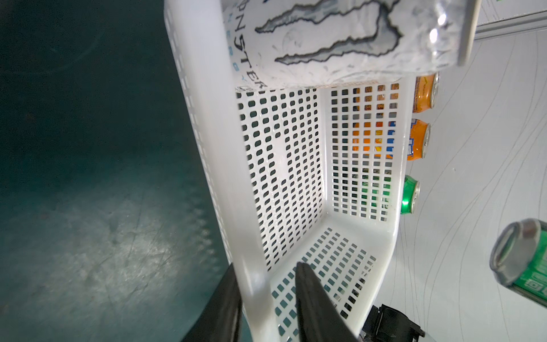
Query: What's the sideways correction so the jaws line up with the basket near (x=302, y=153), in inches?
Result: 1.7 right
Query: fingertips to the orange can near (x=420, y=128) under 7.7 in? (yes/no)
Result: No.
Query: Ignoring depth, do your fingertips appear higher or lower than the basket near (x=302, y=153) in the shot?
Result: Lower.
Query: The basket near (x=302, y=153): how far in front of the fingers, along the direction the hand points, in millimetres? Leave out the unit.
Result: 168
